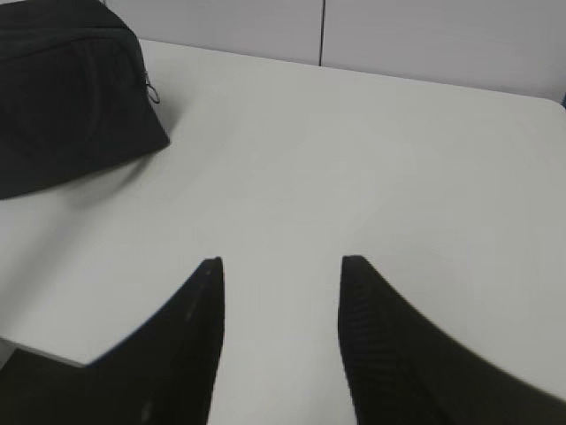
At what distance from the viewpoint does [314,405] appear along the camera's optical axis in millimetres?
374

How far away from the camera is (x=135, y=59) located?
48.4cm

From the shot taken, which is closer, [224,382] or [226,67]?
[224,382]

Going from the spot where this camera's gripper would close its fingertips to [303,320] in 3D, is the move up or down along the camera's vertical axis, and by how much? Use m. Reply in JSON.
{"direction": "down", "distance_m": 0.096}

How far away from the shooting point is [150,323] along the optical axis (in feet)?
0.278

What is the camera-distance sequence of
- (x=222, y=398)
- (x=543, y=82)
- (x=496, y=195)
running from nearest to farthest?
(x=222, y=398), (x=496, y=195), (x=543, y=82)

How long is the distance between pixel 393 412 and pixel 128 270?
1.422 feet

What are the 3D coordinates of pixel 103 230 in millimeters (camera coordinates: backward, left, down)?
(-500, 208, 39)

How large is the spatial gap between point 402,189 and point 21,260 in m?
0.444

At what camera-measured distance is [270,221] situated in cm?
51.0

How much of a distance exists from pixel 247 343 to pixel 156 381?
0.362 metres

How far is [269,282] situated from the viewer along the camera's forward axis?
0.455 meters

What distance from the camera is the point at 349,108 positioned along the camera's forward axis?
0.661 metres

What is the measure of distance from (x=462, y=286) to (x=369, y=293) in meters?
0.399

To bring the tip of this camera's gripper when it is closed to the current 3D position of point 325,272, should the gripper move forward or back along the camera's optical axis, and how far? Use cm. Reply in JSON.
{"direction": "forward", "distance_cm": 34.2}

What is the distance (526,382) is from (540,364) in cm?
2.4

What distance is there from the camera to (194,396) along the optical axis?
85mm

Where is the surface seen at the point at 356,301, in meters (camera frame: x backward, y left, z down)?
(-0.100, -0.016, 0.024)

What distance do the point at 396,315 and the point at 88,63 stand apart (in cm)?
44.9

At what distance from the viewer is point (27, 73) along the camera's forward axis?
41.4 centimetres

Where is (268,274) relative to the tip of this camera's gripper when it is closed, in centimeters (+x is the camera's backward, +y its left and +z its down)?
(-34.0, 1.6, 5.8)

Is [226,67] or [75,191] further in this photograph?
[226,67]

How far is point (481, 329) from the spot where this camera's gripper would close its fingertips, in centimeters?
36.8

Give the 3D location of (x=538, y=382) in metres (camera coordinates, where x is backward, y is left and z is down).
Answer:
(-0.387, -0.224, 0.164)

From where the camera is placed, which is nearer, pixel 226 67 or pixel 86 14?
pixel 86 14

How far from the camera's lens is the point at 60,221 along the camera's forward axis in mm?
506

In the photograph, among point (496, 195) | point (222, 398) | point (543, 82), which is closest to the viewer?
point (222, 398)
